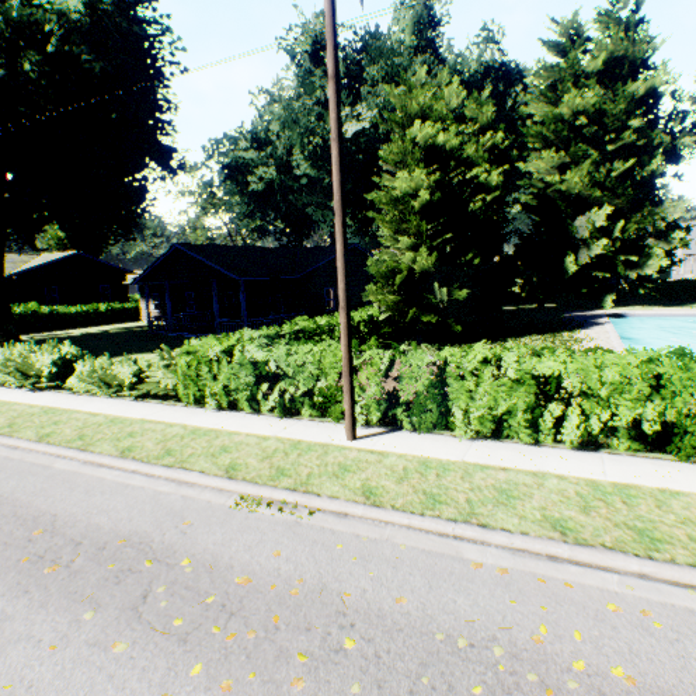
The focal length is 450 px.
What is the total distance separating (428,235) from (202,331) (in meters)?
17.4

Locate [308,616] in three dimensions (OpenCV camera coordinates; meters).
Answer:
(-0.39, 2.68, 4.67)

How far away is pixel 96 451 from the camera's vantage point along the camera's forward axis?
9.46m

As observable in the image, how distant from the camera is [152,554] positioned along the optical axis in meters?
5.94

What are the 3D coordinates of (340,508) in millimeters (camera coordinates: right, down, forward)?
(-91, 2292, 6600)

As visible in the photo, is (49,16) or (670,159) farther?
(670,159)

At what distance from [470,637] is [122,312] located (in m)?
45.0

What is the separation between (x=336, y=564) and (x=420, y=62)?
118ft

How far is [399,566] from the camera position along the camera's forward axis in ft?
17.5

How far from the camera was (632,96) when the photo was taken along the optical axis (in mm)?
31888

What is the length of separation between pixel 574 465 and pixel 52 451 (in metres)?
10.1

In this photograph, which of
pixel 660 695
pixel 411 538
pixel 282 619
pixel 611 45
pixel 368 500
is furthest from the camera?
pixel 611 45

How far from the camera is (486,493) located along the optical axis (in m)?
6.65

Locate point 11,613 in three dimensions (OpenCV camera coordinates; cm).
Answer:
(-350, 276, 507)

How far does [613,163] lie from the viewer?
32580mm

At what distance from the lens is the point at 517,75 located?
182 feet

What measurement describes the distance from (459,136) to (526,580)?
2323 cm

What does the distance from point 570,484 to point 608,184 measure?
3486 cm

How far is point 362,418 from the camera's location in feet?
34.5

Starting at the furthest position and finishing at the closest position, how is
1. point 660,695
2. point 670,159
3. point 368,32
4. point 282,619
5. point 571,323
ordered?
point 368,32 → point 670,159 → point 571,323 → point 282,619 → point 660,695

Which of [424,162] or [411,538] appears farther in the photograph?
[424,162]

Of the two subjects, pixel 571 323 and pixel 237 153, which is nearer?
pixel 571 323

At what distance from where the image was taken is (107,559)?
5924 millimetres
